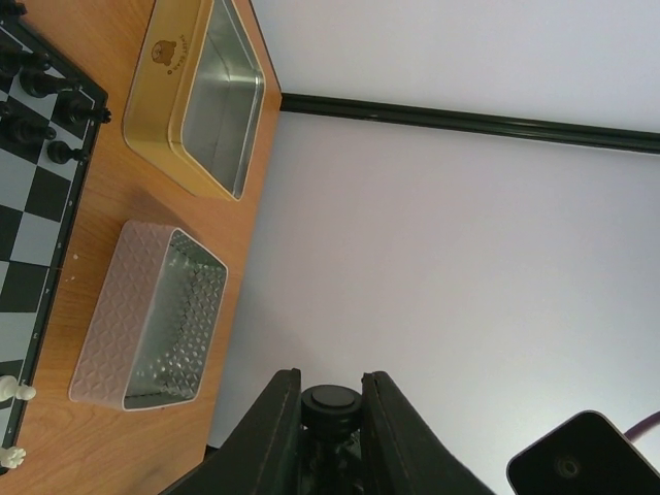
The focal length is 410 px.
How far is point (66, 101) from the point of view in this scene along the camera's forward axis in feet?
0.906

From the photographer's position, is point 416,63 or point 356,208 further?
point 356,208

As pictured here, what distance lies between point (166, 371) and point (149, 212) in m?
0.206

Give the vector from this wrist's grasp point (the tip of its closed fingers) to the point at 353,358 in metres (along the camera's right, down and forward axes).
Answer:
(0.049, 0.175, 0.675)

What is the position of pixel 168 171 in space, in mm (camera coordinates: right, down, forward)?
(-169, -82, 429)

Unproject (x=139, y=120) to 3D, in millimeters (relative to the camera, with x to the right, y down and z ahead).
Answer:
(-168, -115, 360)

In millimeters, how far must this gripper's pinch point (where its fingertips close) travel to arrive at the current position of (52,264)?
275

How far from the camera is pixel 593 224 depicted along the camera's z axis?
0.785 m

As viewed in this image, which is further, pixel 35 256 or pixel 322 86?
pixel 322 86

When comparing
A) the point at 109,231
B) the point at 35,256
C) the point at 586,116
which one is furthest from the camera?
the point at 586,116

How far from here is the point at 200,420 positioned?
2.126ft

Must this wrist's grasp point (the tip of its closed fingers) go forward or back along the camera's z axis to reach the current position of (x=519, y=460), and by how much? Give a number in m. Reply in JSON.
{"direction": "forward", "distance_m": 0.056}

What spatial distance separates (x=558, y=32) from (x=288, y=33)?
42.9cm

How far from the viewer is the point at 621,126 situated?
2.587 ft

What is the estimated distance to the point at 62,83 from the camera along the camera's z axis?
0.815 ft

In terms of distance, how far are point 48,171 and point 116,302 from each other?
0.134 metres

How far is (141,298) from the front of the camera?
359 mm

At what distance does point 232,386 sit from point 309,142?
1.727ft

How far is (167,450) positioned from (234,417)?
22.3cm

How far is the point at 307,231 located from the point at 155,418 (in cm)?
45.1

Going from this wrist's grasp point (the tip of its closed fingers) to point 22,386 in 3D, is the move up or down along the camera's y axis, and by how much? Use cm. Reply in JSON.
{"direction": "down", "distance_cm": 5.5}

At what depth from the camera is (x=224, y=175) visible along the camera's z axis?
0.537 metres

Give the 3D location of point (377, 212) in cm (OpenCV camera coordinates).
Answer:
(10.5, -7.3, 83.2)

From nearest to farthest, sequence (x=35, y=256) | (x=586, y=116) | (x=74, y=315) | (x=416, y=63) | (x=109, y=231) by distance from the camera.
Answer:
(x=35, y=256) → (x=74, y=315) → (x=109, y=231) → (x=416, y=63) → (x=586, y=116)

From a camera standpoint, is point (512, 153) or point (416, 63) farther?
point (512, 153)

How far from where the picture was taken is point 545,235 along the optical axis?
79.0 centimetres

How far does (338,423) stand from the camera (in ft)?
0.285
